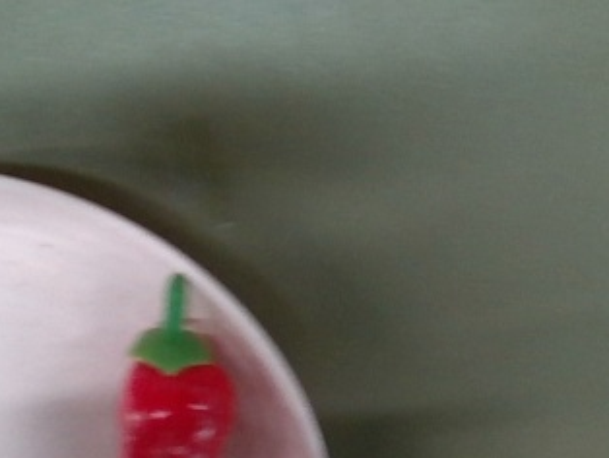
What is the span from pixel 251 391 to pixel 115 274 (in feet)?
0.156

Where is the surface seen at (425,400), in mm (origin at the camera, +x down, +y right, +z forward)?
(51, 36, 222)

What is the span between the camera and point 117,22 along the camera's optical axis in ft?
0.621

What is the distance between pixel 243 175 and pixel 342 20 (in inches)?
1.84

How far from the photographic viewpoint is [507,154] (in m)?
0.207

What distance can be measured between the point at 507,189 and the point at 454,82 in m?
0.033

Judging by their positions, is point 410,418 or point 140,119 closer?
point 140,119

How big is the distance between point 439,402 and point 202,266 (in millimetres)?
81

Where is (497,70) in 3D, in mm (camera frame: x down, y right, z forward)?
(-41, 50, 202)

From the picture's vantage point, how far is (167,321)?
0.191 metres

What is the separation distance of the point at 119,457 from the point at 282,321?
6.1cm

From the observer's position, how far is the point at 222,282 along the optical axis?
20.7 centimetres

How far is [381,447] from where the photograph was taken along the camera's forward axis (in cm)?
22.4

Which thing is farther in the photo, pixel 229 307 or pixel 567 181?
pixel 567 181

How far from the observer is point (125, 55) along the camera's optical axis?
0.627ft

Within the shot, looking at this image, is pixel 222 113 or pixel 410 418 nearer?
pixel 222 113

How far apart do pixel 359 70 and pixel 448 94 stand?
2.5cm

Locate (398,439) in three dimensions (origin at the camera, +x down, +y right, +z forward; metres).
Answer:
(0.064, 0.028, 0.224)

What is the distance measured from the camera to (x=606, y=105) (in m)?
0.206

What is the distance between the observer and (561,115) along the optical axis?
20.6 cm

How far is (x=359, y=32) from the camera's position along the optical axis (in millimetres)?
196
